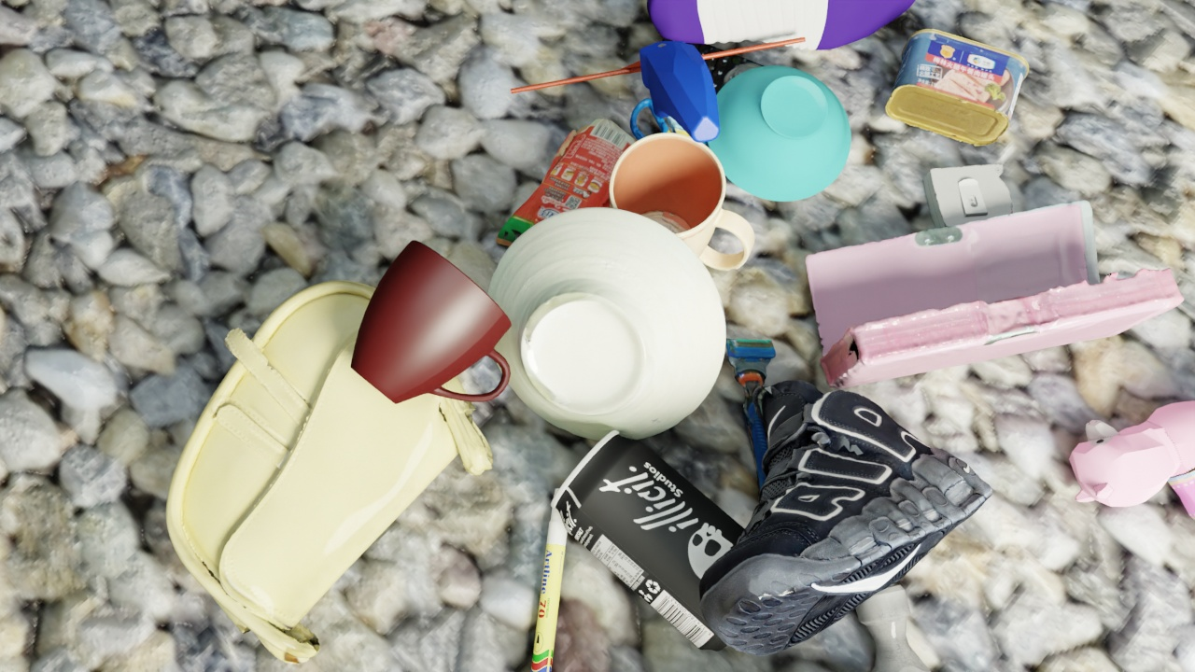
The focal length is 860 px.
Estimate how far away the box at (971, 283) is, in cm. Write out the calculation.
Opposite edges: (820, 338), (1171, 271)
Physical span parallel to the image plane ≈ 26.4 cm
Apparent span = √((1171 - 820)² + (338 - 271)²) = 357 px
Distance = focal length · physical span / apparent span = 860 · 26.4 / 357 = 63.6 cm
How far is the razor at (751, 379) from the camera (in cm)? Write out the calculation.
Opposite edges: (758, 338), (758, 487)
Physical span parallel to the image plane ≈ 11.1 cm
Apparent span = 487 - 338 = 149 px
Distance = focal length · physical span / apparent span = 860 · 11.1 / 149 = 64.1 cm
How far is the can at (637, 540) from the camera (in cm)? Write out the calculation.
Opposite edges: (556, 501), (723, 645)
Physical span parallel to the image plane ≈ 15.0 cm
Apparent span = √((723 - 556)² + (645 - 501)²) = 221 px
Distance = focal length · physical span / apparent span = 860 · 15.0 / 221 = 58.4 cm
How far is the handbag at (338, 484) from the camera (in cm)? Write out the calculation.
Opposite edges: (456, 399), (241, 629)
Physical span parallel to the image plane ≈ 22.1 cm
Apparent span = √((456 - 241)² + (629 - 399)²) = 315 px
Distance = focal length · physical span / apparent span = 860 · 22.1 / 315 = 60.3 cm
